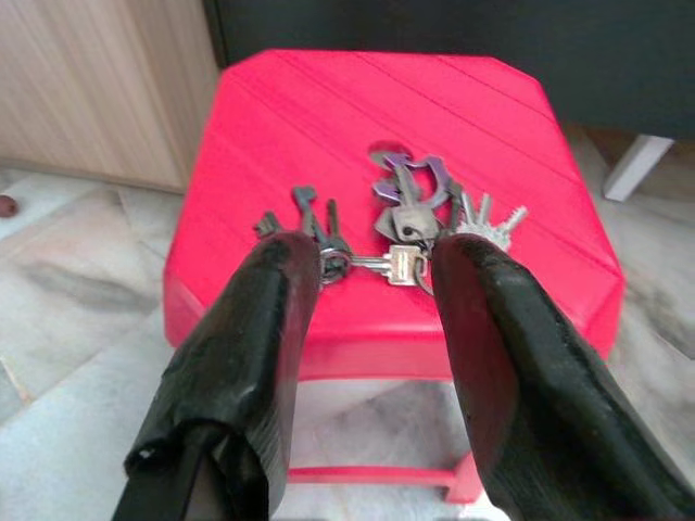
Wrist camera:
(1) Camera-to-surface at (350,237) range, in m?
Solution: 0.243 m.
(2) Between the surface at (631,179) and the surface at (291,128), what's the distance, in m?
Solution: They're about 0.804 m apart.
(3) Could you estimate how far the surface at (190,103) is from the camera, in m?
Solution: 0.660 m, roughly.
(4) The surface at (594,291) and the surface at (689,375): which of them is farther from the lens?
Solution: The farther one is the surface at (689,375).
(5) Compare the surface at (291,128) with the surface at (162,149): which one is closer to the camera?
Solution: The surface at (291,128).
